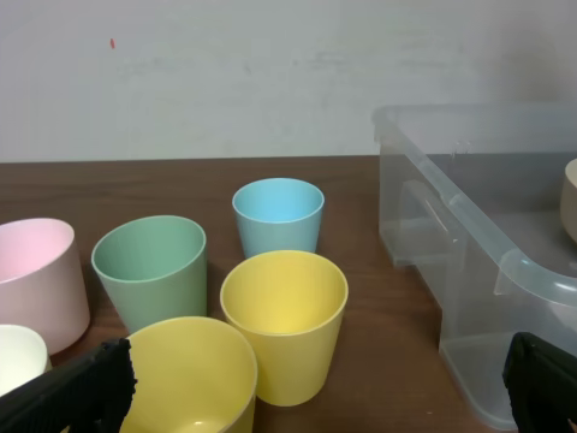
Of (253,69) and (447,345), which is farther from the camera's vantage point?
(253,69)

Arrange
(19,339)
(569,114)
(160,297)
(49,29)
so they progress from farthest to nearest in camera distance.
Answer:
1. (49,29)
2. (569,114)
3. (160,297)
4. (19,339)

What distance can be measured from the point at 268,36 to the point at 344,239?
29.6 centimetres

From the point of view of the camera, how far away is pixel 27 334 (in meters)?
0.221

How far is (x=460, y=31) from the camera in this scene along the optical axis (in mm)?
512

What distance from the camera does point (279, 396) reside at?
254mm

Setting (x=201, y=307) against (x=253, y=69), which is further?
(x=253, y=69)

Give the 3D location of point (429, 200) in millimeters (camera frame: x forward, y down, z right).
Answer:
(269, -11, 100)

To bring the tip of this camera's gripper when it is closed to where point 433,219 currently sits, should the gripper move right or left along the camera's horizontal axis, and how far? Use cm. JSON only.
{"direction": "right", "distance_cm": 10.0}

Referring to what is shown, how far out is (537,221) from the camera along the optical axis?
433mm

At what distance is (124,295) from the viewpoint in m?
0.256

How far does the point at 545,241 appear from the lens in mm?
403

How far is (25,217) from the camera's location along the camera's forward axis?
0.478 metres

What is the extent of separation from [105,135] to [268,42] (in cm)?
27.9

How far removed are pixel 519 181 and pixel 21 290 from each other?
1.552 feet

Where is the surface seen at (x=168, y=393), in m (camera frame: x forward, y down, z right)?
(0.233, 0.104, -0.070)

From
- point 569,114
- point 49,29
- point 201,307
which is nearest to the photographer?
point 201,307

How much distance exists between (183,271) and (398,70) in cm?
43.3

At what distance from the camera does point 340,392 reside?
0.886ft

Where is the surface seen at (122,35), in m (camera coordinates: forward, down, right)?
(0.525, -0.239, -0.219)

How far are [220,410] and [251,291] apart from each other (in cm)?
7.5

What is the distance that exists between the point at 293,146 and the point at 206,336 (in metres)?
0.426

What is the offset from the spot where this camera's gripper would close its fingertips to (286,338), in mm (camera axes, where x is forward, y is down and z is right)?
(115, 32, -6)

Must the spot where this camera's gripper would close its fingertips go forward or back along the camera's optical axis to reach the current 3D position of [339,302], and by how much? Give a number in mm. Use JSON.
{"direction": "forward", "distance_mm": 149}

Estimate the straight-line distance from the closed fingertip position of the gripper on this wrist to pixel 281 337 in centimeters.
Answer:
11.9

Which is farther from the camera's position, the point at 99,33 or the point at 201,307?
the point at 99,33

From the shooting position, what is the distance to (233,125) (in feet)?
1.927
